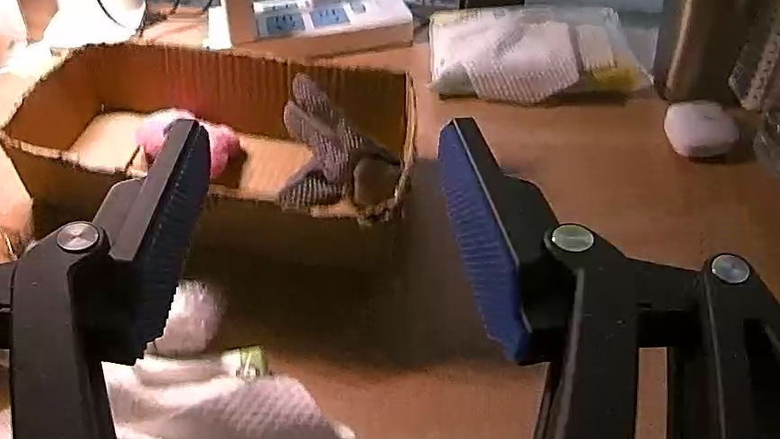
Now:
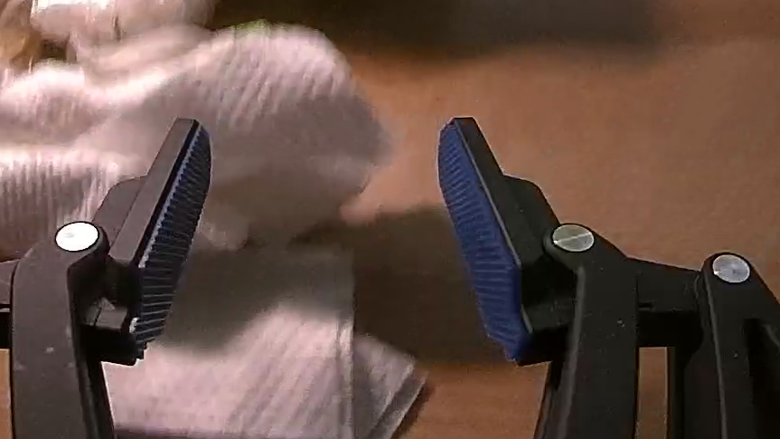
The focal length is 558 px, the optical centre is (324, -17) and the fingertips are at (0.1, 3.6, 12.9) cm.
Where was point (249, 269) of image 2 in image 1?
out of view
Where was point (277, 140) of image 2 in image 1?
out of view
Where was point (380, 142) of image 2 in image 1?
out of view
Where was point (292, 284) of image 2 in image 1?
out of view
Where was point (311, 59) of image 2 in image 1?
[300, 400]
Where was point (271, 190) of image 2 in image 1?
out of view
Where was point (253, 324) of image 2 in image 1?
out of view
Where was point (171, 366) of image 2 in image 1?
out of view
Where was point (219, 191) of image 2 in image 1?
out of view
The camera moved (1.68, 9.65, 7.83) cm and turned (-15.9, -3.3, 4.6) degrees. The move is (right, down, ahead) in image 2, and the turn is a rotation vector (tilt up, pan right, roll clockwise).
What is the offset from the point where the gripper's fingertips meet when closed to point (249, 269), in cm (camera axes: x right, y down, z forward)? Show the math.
Same point in image 1: out of view, so can't triangulate
Depth by eye ≈ 14.4 cm
Right of the camera ≈ -2.1 cm
Down from the camera ≈ 8.2 cm
Offset = (right, down, depth) - fingertips = (-2.1, 8.2, 14.4) - (0.1, 3.6, 12.9) = (-2.2, 4.6, 1.5) cm
Between the fingers? no
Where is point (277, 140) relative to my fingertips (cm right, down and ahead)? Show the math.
Same point in image 1: out of view, so can't triangulate
Depth by eye ≈ 14.2 cm
Right of the camera = (x - centre x) × depth / focal length = (277 - 324) × 14.2 / 558 = -1.2 cm
Down from the camera = (y - centre y) × depth / focal length = (140 - (-17)) × 14.2 / 558 = 4.0 cm
Offset = (right, down, depth) - fingertips = (-1.2, 4.0, 14.2) - (0.1, 3.6, 12.9) = (-1.3, 0.4, 1.3) cm
Between the fingers? maybe
